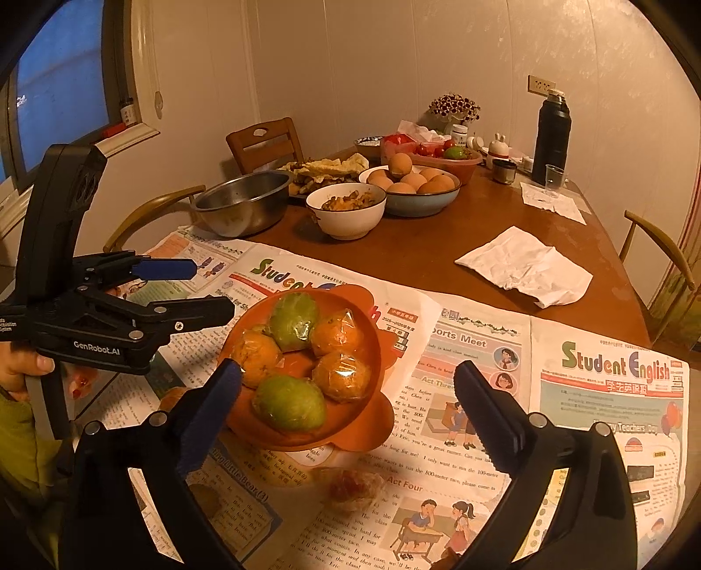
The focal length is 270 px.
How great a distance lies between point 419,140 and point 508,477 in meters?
0.712

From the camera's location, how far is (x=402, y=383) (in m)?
0.203

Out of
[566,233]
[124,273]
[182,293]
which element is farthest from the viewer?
[566,233]

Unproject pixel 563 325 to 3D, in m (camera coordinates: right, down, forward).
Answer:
(0.229, 0.039, 0.215)

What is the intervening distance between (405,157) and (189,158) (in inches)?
39.66

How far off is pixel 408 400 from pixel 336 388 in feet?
0.202

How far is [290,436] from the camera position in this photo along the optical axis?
162mm

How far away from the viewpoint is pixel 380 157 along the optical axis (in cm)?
67.7

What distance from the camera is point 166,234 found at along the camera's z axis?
937 millimetres

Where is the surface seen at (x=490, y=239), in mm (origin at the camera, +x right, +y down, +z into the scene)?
(216, -75, 359)

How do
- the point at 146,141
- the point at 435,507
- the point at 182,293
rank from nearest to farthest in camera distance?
1. the point at 435,507
2. the point at 182,293
3. the point at 146,141

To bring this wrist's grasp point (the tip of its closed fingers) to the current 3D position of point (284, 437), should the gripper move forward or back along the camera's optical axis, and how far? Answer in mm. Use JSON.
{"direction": "forward", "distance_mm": 36}

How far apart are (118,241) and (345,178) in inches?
33.84

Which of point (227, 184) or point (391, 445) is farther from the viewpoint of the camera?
point (227, 184)

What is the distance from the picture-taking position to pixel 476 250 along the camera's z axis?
33.5cm

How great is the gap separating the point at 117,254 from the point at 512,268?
0.427 m

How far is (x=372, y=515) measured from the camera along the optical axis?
0.412 ft

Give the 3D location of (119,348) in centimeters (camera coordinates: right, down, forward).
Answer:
(-10.8, 2.8, 9.1)

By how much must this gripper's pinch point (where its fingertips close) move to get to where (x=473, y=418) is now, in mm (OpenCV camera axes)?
(48, 13, -42)

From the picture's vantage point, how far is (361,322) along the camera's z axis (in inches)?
9.01

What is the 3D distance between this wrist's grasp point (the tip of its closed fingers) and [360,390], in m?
0.055

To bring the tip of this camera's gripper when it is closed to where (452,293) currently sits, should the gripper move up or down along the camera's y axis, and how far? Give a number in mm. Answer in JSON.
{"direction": "up", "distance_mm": 32}

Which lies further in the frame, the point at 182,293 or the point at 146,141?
the point at 146,141

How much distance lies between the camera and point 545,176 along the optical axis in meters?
0.542

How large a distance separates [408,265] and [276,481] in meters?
0.271

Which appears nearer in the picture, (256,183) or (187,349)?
(187,349)

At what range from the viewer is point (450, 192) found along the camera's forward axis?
38.0 cm
